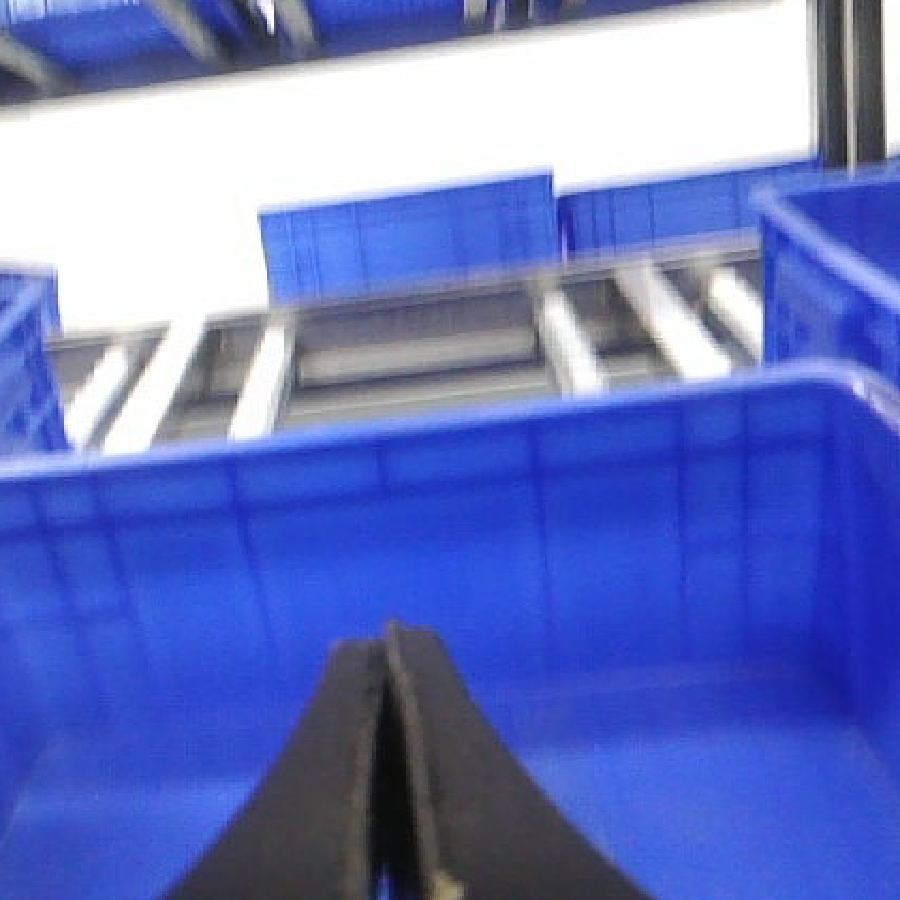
How far is the crate @ (740, 606) in front of your fingers, counting only the gripper's forward direction?
[1] 66 cm
[2] 16 cm
[3] 33 cm

3

does the tool need to go right to center on the crate @ (740, 606)
[1] No
[2] Yes

2

